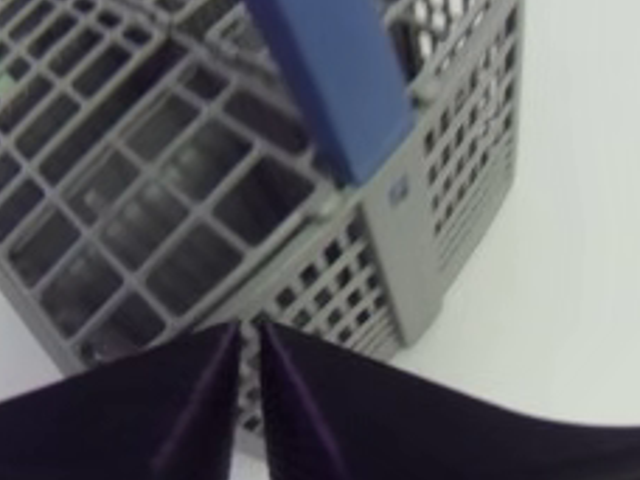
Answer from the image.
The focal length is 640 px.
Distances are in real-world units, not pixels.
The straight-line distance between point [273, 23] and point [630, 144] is 203 millimeters.
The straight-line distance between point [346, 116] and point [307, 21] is 21 millimeters.
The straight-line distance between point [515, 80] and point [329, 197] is 92 millimeters.
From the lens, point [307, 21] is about 90 millimeters away.
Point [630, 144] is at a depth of 241 millimeters.
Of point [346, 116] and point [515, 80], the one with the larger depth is point [515, 80].
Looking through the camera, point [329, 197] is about 116 millimeters away.
